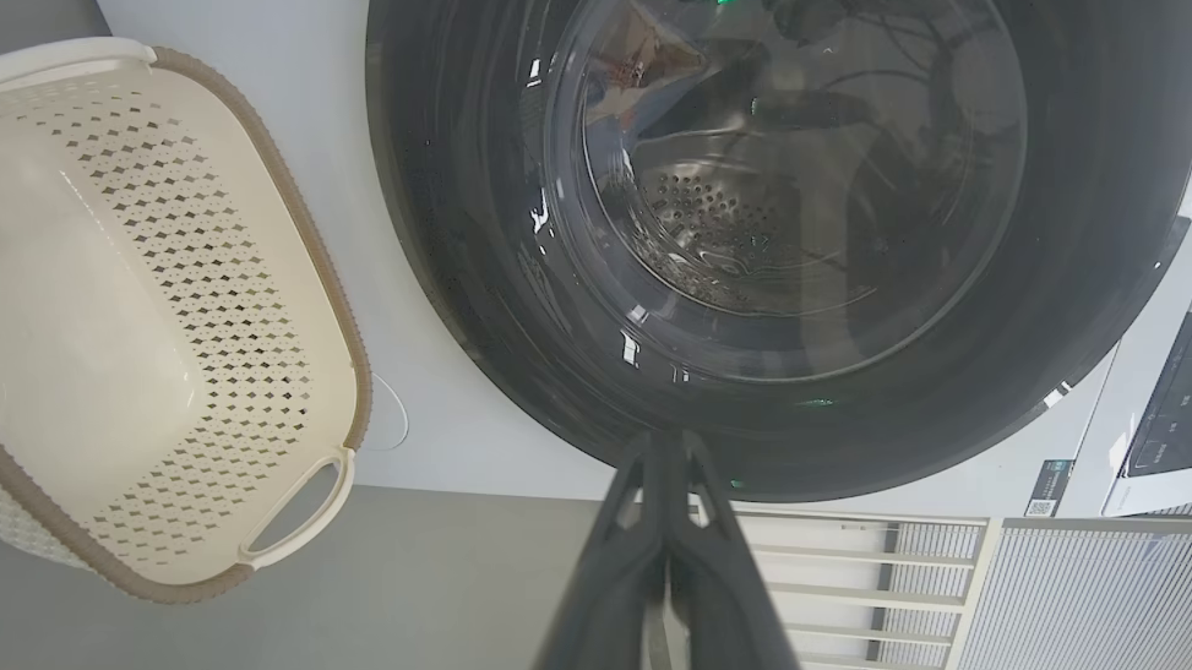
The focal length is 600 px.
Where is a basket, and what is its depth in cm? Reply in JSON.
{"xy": [135, 382], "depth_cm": 39.7}
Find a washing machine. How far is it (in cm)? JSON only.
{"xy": [766, 180], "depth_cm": 37.7}
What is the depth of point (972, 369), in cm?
37.6
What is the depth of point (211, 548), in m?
0.356
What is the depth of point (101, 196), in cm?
36.0
